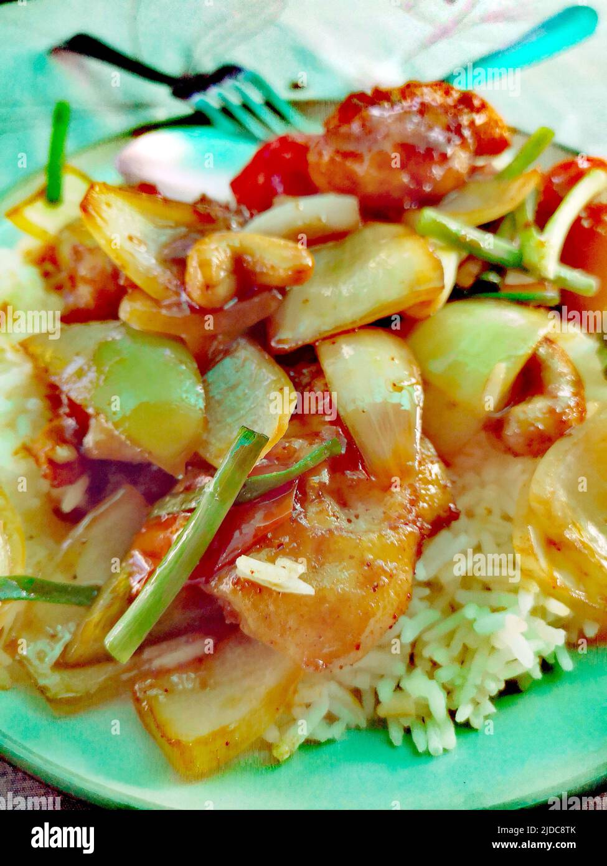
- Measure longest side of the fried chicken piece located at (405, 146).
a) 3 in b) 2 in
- b
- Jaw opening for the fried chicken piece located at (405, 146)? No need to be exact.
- 1 in
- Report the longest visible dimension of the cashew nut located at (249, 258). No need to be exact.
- 1 in
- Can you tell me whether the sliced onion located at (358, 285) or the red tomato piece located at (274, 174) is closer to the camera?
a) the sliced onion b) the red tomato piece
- a
